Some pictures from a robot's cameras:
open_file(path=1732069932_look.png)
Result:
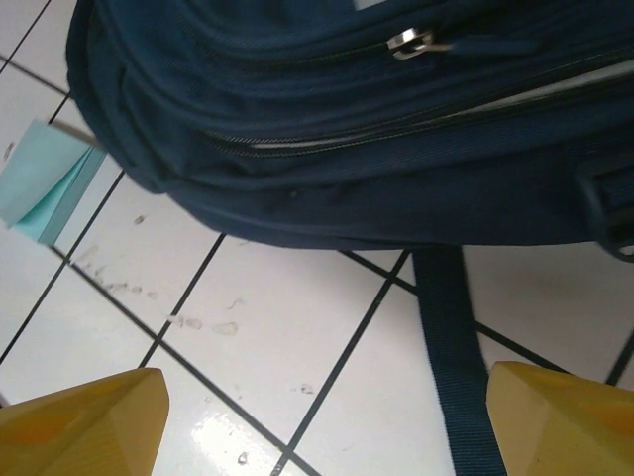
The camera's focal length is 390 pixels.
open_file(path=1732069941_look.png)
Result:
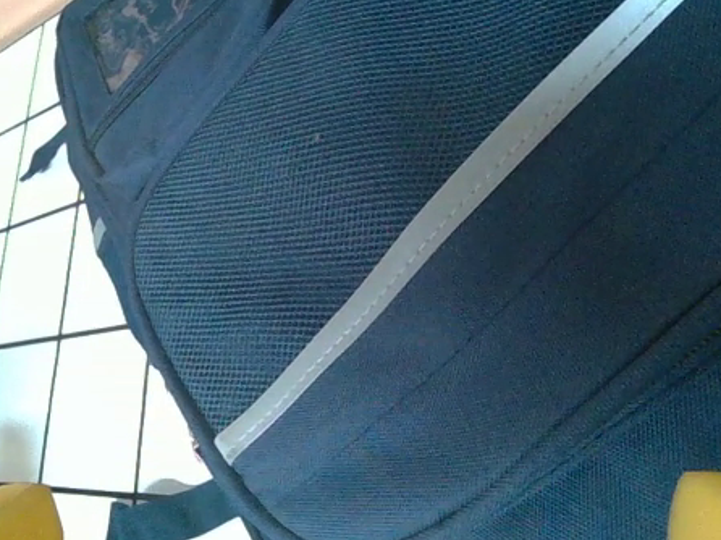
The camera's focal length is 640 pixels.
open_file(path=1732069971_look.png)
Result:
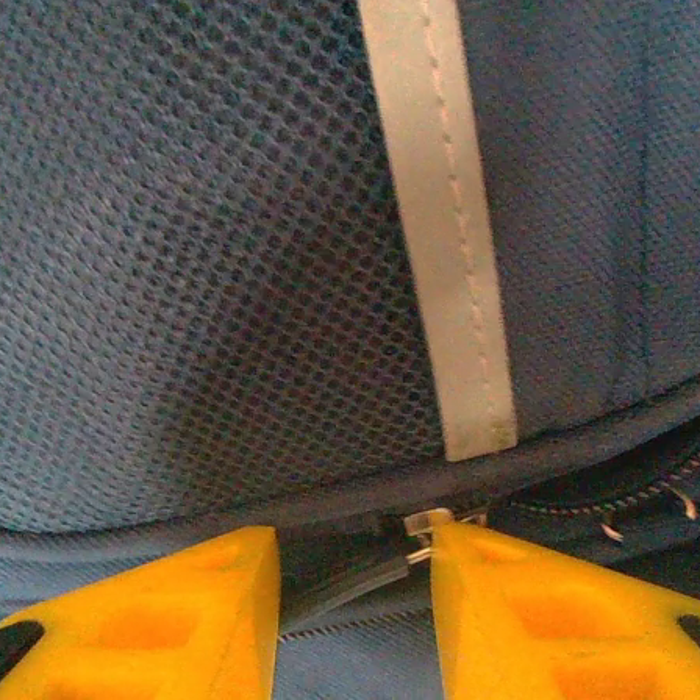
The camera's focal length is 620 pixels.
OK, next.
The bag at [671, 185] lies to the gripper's right.
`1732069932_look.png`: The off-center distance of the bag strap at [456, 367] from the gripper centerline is 0.061 metres right.
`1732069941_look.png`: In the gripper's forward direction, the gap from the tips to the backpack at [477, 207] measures 0.077 metres.
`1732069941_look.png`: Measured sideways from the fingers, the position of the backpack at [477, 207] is 0.029 metres right.
